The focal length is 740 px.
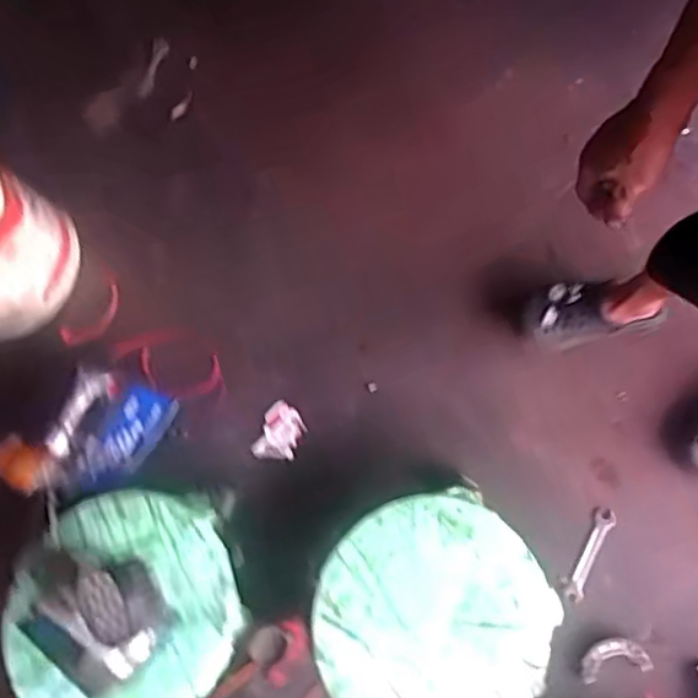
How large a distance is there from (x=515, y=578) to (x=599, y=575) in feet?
0.692

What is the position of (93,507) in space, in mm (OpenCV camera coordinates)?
(-336, 206, 1133)

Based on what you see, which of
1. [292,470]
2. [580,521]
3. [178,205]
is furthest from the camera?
[178,205]

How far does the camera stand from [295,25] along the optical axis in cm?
145.0

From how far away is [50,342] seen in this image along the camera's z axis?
142.5cm

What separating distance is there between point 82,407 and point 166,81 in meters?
0.647

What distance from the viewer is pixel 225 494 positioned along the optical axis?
1.271 metres

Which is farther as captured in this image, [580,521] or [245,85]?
[245,85]

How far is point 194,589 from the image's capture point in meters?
1.116

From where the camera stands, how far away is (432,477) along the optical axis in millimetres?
1234

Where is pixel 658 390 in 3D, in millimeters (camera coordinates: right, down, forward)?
(512, 66, 1166)

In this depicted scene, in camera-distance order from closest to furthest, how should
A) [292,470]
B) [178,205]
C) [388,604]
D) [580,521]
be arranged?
[388,604], [580,521], [292,470], [178,205]

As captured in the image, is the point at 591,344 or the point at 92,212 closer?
the point at 591,344

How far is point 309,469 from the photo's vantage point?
4.170 ft

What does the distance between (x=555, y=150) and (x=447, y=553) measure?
2.179 feet

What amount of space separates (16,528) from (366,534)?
0.665 meters

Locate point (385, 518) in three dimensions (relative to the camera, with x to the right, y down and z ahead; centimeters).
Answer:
(6.1, 22.3, 105.4)

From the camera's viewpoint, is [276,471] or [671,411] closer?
[671,411]

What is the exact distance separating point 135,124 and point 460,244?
65.8 centimetres

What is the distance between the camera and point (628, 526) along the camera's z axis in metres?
1.134

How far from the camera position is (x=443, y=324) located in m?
1.302

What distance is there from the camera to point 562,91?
3.911ft

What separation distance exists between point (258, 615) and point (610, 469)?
58.1 cm
